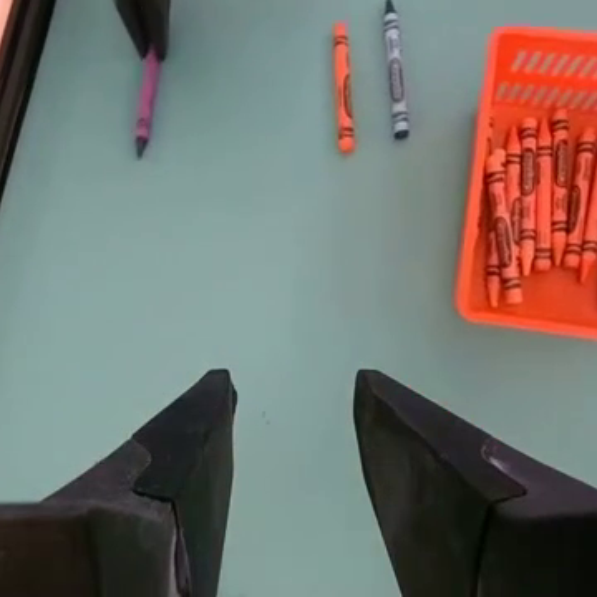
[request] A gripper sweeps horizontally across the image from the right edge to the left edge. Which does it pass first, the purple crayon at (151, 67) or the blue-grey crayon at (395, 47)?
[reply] the blue-grey crayon
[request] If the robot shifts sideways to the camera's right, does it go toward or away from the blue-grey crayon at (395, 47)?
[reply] toward
